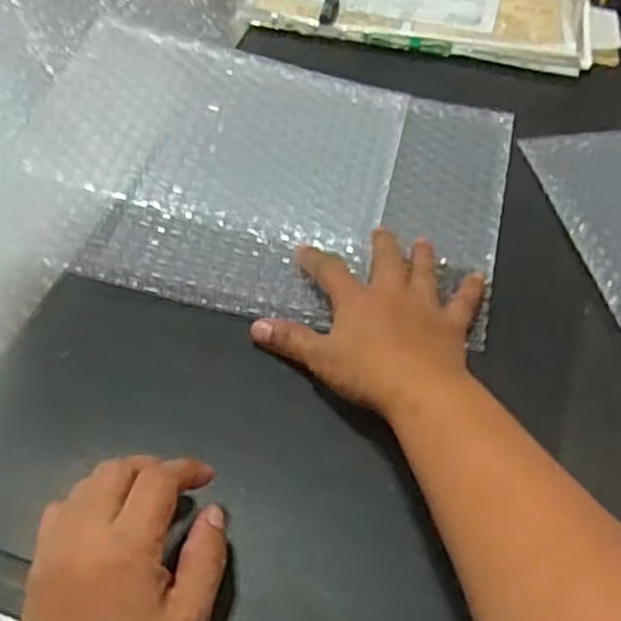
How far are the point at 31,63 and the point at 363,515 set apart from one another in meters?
0.40

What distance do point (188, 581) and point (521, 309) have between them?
26.6cm

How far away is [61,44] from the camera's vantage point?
572 mm

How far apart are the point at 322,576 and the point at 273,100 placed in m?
0.35

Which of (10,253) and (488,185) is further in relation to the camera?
(488,185)

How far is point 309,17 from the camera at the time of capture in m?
0.67

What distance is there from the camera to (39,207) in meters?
0.50

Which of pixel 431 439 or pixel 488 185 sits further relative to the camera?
pixel 488 185

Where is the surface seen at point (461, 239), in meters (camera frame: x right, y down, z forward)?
(0.105, -0.049, 0.514)

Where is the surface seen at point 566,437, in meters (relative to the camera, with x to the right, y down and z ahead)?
(0.148, 0.073, 0.430)

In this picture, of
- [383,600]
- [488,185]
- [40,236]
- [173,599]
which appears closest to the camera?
[173,599]

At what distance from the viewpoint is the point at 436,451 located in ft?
1.14

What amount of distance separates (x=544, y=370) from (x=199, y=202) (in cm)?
25.2

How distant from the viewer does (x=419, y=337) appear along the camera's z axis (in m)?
0.42

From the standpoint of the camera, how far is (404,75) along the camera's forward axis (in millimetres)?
624

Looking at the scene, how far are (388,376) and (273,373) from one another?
0.09 metres

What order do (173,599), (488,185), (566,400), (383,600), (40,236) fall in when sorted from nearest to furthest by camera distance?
1. (173,599)
2. (383,600)
3. (566,400)
4. (40,236)
5. (488,185)

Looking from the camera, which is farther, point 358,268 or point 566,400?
point 358,268

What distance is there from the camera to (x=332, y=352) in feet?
1.39

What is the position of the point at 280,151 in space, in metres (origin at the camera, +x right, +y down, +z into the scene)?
(-0.022, -0.116, 0.543)

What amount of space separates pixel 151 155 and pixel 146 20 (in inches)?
6.28

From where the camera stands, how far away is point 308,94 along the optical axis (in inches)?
22.74

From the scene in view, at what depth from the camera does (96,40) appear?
1.906 ft
